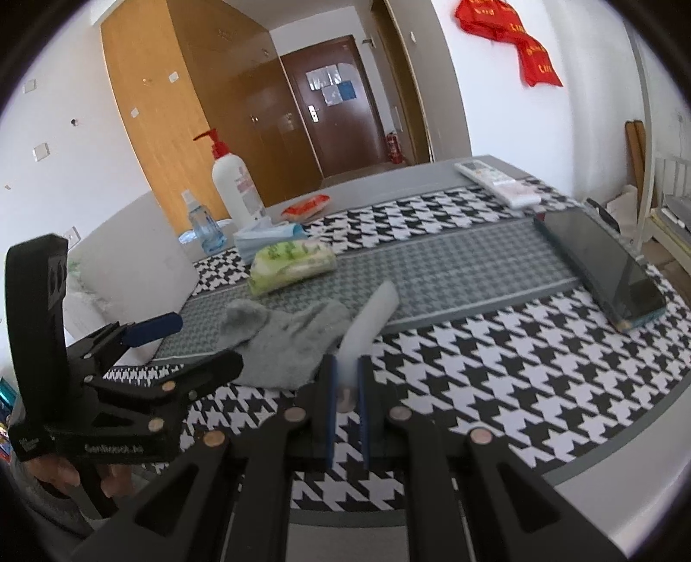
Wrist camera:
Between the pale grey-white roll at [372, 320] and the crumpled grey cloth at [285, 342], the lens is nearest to the pale grey-white roll.
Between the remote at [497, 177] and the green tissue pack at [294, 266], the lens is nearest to the green tissue pack.
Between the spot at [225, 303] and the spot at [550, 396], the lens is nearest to the spot at [550, 396].
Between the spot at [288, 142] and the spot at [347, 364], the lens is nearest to the spot at [347, 364].
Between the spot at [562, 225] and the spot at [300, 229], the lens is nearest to the spot at [562, 225].
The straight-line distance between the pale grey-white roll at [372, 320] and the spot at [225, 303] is 20 cm.
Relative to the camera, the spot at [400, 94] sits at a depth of 201 cm.
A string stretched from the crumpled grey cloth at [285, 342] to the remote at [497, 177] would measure 33 cm.
